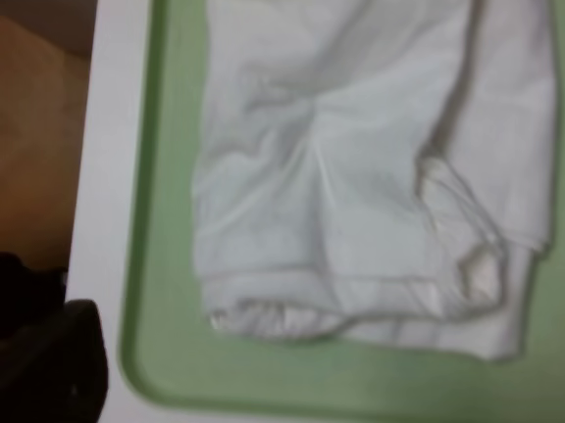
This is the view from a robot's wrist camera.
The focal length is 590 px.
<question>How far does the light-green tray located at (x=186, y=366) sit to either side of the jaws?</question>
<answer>Left: 7.1 cm.</answer>
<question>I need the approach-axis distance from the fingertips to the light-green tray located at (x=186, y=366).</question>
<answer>14.7 cm.</answer>
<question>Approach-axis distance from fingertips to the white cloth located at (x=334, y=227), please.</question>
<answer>15.7 cm.</answer>
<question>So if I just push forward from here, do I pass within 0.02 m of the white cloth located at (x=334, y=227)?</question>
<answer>No.</answer>
